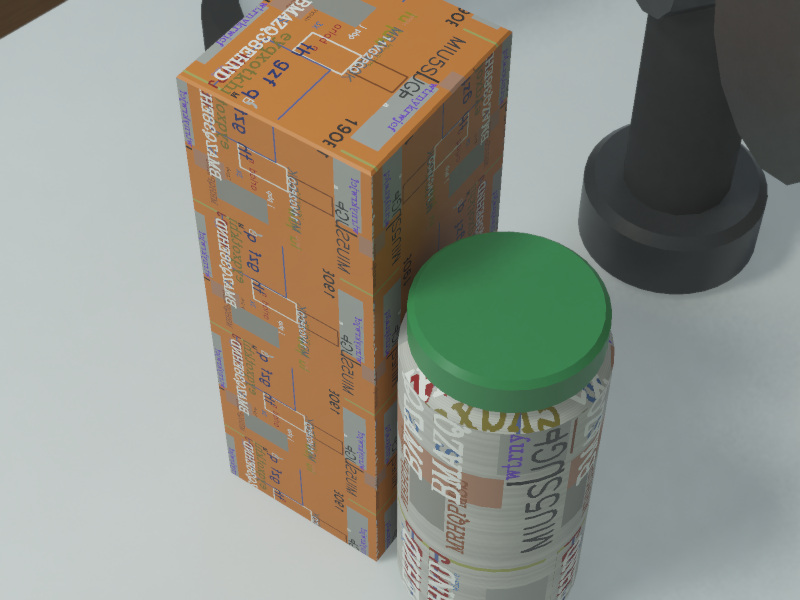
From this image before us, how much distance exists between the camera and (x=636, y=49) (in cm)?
76.8

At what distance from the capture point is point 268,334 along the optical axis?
1.727 ft

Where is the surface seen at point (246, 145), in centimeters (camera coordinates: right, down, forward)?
(-4.4, -4.4, 46.0)

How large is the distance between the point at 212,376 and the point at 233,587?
0.096 m

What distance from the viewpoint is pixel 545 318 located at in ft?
1.551

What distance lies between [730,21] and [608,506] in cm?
26.4

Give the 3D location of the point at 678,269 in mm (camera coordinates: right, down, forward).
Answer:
(113, -12, 656)

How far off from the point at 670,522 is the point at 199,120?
0.816 feet

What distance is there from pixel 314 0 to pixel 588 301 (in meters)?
0.120

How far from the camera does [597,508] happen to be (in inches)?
23.90

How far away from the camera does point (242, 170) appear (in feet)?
1.543

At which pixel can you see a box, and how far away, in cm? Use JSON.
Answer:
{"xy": [334, 227], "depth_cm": 46.1}

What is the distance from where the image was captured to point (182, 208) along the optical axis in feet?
2.305

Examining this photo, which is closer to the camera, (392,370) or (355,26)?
(355,26)

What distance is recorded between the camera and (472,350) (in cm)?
46.5

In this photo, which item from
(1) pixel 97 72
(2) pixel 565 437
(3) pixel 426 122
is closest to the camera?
(3) pixel 426 122

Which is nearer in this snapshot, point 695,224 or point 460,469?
point 460,469

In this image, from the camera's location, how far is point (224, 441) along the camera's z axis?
62.6 centimetres
